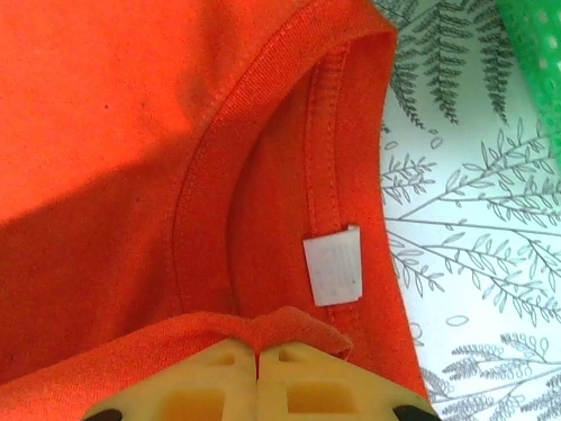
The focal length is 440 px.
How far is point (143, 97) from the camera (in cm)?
17.8
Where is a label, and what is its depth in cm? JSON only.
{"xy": [333, 269], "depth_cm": 16.5}
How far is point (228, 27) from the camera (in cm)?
17.3
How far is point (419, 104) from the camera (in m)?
0.167
